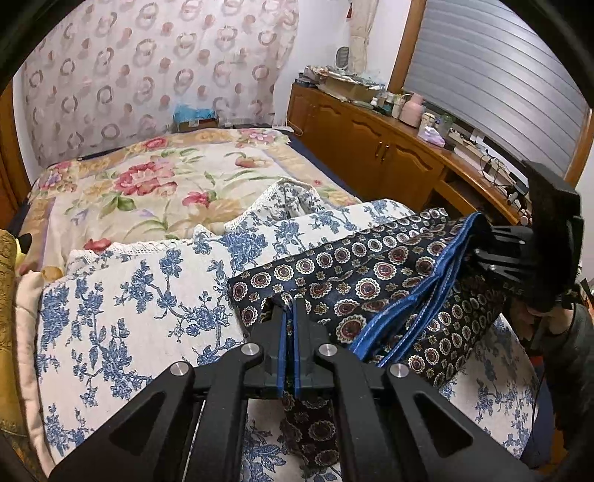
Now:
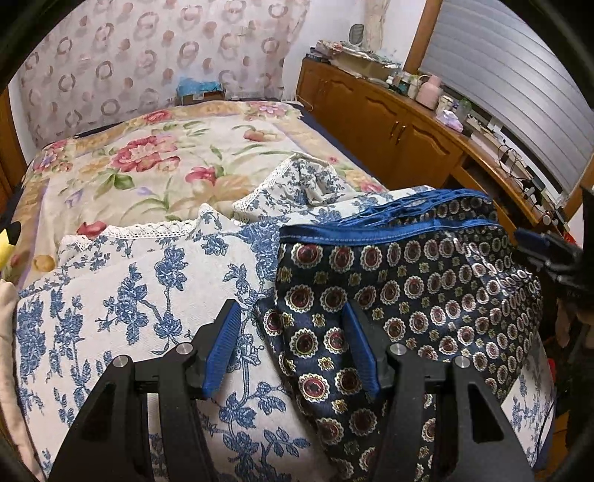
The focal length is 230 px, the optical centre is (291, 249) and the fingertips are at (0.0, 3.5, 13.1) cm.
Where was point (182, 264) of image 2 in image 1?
[179, 260]
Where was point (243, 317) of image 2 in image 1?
[219, 294]
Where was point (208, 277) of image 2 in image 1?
[196, 268]
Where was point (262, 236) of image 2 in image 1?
[236, 241]
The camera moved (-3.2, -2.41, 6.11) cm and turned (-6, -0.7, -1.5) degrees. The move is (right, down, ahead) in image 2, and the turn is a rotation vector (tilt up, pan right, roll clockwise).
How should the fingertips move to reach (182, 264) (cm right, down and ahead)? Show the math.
In image 1: (179, 260)
Lens distortion: small
Corrected for the turn = (179, 260) rotated by (6, 0.7, 1.5) degrees = (182, 233)
Disparity in y = 233 - 264 = -31 px
Pixels from centre = 233 - 249 = -16 px
Depth = (focal length * move down - pixels from centre * move ahead) / disparity = (230 * (-2.41) - (-16) * 6.11) / (-31) = (-554.3 - (-97.76)) / (-31) = -456.54 / (-31) = 14.7 cm
Right of the camera ~ -7.5 cm
Down from the camera ~ 1.0 cm
Offset = (right, down, depth) - fingertips = (-7.5, 1.0, 14.7) - (0.0, 3.5, 13.1) = (-7.5, -2.5, 1.6) cm
Between the fingers? no
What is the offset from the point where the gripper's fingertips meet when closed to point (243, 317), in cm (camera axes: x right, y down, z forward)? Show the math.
In image 1: (219, 294)
Lens distortion: small
Corrected for the turn = (219, 294) rotated by (6, 0.7, 1.5) degrees = (222, 267)
Disparity in y = 267 - 317 = -50 px
Pixels from centre = 267 - 249 = 18 px
Depth = (focal length * move down - pixels from centre * move ahead) / disparity = (230 * (-2.41) - 18 * 6.11) / (-50) = (-554.3 - 109.98) / (-50) = -664.28 / (-50) = 13.3 cm
Right of the camera ~ -2.9 cm
Down from the camera ~ 4.1 cm
Offset = (right, down, depth) - fingertips = (-2.9, 4.1, 13.3) - (0.0, 3.5, 13.1) = (-2.9, 0.6, 0.2) cm
Between the fingers? maybe
